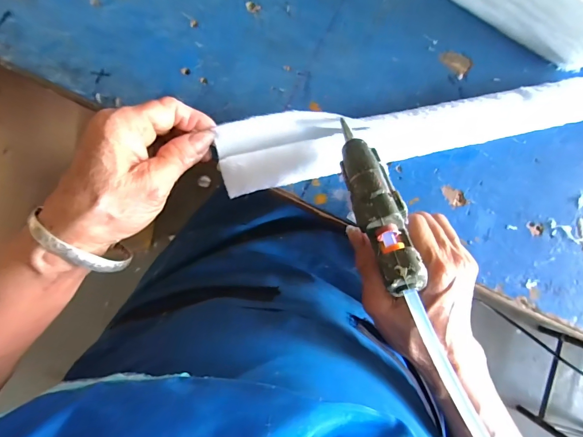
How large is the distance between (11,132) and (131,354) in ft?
0.90

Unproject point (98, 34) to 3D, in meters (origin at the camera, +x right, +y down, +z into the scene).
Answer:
(-0.146, -0.140, 0.267)

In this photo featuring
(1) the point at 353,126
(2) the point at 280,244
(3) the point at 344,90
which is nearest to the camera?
(1) the point at 353,126

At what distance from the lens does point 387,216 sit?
0.20 meters

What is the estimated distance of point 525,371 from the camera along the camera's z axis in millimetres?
990

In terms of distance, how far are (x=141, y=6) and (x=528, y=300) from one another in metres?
0.41

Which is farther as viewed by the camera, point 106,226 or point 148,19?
point 148,19

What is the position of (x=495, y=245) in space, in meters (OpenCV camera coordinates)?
(0.184, 0.024, 0.291)

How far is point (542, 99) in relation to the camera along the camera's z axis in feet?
0.90

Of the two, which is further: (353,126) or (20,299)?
(353,126)

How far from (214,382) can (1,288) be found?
0.14 meters

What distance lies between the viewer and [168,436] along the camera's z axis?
0.14 m

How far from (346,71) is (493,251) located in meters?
0.20

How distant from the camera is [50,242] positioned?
19.6 cm

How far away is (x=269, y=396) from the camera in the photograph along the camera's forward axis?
0.16 m

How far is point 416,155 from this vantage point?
0.28 metres

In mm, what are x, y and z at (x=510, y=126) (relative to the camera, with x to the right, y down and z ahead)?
(189, -79, 277)

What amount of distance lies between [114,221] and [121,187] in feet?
0.07

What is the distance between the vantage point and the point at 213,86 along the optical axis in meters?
0.28

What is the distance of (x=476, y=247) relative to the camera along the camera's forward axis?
0.943 feet

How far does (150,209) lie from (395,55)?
0.779 ft

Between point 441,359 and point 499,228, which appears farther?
point 499,228

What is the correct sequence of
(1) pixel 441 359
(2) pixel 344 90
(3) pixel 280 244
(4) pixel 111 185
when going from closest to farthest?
1. (1) pixel 441 359
2. (4) pixel 111 185
3. (2) pixel 344 90
4. (3) pixel 280 244
